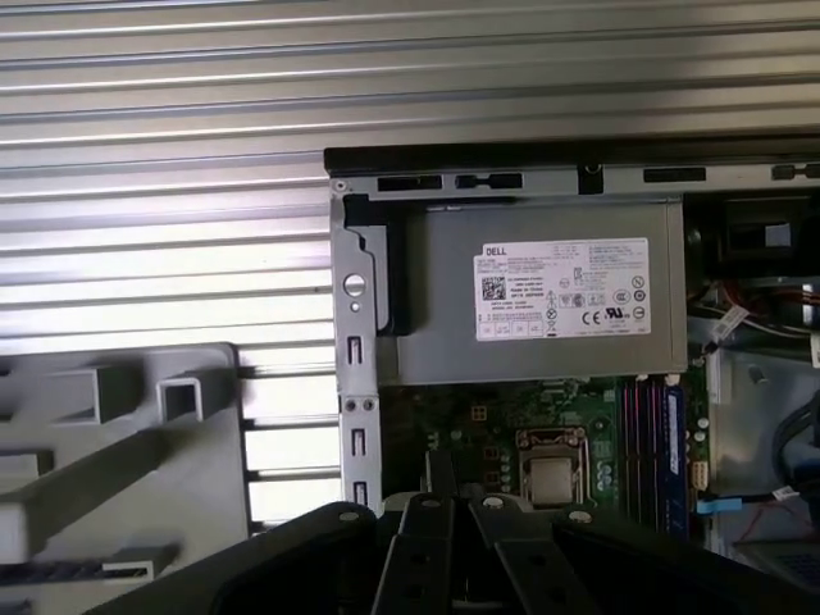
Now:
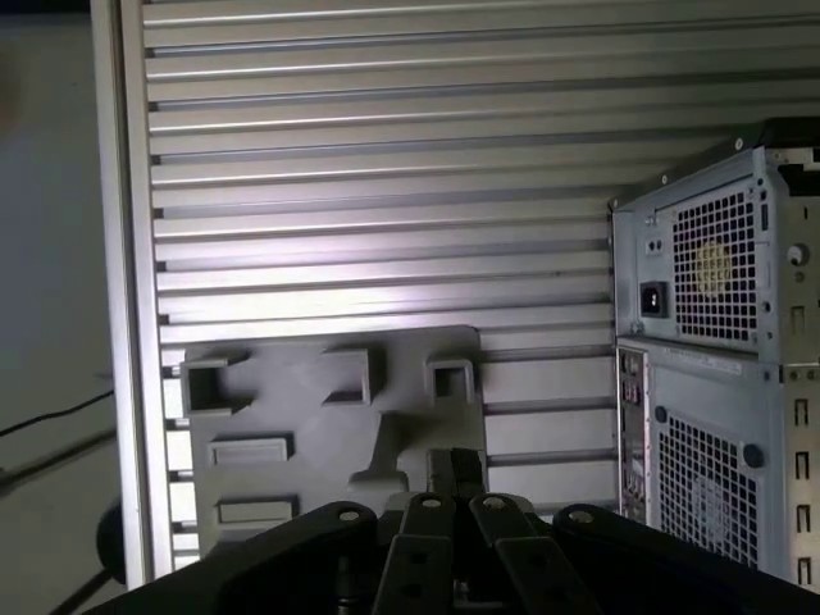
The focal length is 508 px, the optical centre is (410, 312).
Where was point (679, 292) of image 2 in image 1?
hidden
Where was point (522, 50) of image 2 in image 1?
[276, 68]
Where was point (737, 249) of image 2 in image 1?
hidden
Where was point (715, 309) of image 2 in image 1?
hidden
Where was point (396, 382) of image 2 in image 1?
[150, 398]
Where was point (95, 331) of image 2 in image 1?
hidden
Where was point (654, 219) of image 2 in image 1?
hidden
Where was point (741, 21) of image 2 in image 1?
[493, 38]
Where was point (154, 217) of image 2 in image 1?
out of view
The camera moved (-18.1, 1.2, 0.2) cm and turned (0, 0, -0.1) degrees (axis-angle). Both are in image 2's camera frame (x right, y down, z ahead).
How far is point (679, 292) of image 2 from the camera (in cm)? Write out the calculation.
Same point in image 1: hidden, so can't triangulate
Depth ~ 30.6 cm
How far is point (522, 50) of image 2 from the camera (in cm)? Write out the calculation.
Same point in image 1: (276, 68)
Lens distortion: small
With the camera's turn undone = (276, 68) rotated by (0, 0, 0.1) degrees = (276, 68)
Shift in x = 276 - 522 = -246 px
Pixels from centre = 276 - 410 = -134 px
Depth = (focal length * move right - pixels from centre * move ahead) / shift = (508 * (-18.1) - (-134) * 0.2) / (-246) = (-9194.8 - (-26.8)) / (-246) = -9168 / (-246) = 37.3 cm
